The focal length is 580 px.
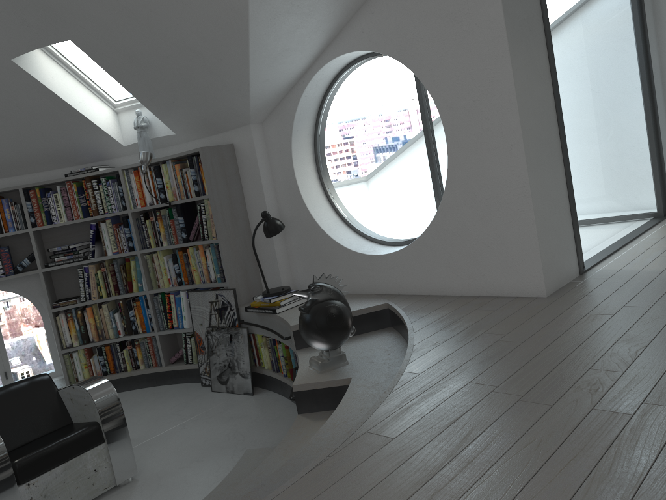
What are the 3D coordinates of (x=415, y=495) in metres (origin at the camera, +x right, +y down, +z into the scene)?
(0.24, 0.76, 1.67)

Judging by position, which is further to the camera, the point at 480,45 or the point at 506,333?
the point at 480,45

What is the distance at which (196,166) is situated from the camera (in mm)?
4843

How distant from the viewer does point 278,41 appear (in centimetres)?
382

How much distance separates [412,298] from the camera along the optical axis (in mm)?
4015

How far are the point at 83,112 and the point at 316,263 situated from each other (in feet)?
7.80

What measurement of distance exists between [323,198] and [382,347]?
163 cm

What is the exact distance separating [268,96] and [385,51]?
106 cm

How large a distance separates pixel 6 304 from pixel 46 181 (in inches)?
1026

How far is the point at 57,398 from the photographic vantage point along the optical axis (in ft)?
12.3

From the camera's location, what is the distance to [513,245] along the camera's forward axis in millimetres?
3505

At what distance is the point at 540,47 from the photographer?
11.7ft

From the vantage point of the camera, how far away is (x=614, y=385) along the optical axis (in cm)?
212

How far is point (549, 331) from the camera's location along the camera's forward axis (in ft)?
9.30

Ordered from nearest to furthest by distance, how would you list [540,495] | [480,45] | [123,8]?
[540,495] < [480,45] < [123,8]

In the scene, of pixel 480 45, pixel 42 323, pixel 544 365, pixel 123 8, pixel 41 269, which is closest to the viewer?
pixel 544 365

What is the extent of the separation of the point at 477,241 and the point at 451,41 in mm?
1241

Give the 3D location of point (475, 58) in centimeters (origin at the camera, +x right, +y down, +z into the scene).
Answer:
(85, -103, 343)

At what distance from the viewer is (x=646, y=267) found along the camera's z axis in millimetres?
3664

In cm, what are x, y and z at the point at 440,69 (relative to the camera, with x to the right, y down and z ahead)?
(67, -102, 360)

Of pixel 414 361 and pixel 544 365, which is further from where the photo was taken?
pixel 414 361

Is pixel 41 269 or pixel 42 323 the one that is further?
pixel 42 323

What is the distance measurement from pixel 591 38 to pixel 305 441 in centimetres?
2624
